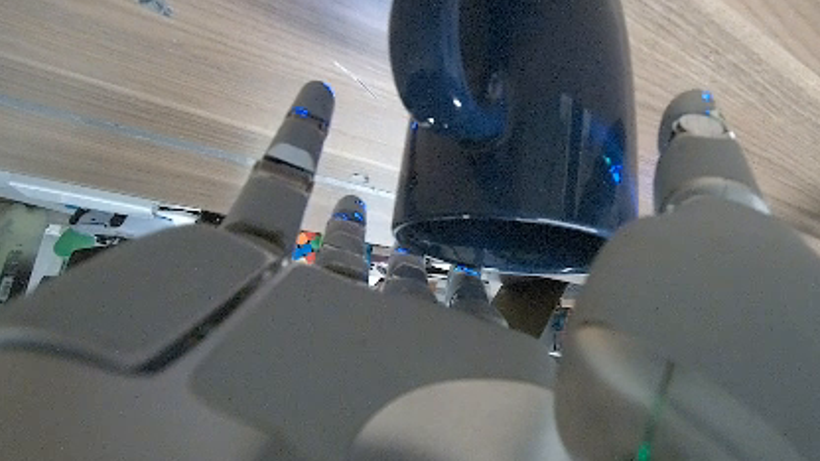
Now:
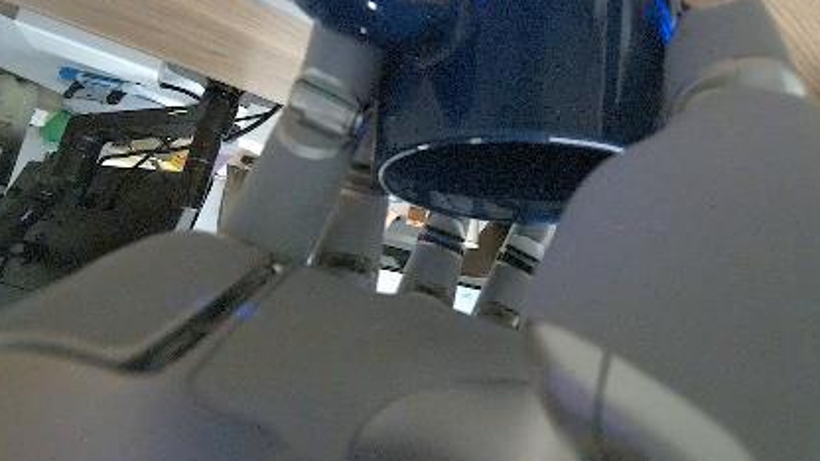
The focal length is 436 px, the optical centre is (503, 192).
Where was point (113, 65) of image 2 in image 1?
[108, 205]
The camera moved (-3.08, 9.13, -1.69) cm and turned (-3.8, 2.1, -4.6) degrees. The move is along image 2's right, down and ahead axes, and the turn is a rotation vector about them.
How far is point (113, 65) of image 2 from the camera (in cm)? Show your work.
In image 1: (108, 205)
Lens distortion: small, but non-square pixels can throw off triangulation
Depth by eye ≈ 58.6 cm
